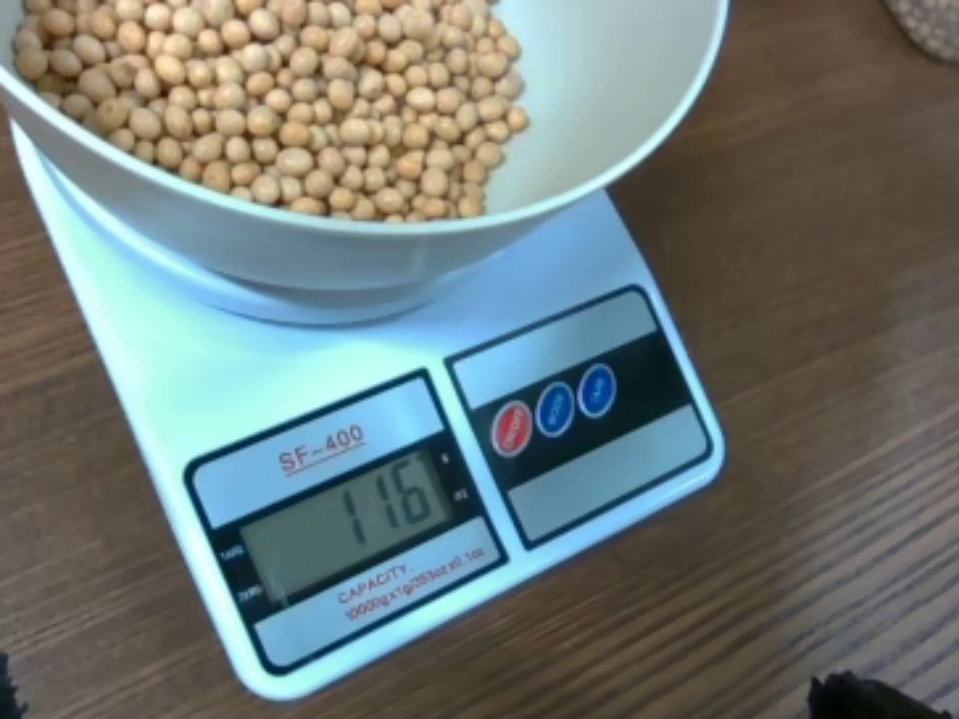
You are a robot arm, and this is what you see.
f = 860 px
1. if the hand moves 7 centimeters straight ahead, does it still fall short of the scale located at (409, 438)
yes
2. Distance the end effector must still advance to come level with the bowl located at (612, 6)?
~16.7 centimeters
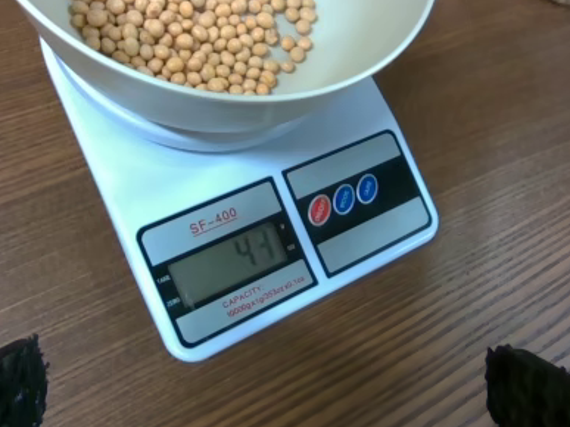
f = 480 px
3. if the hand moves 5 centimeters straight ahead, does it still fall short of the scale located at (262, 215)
yes
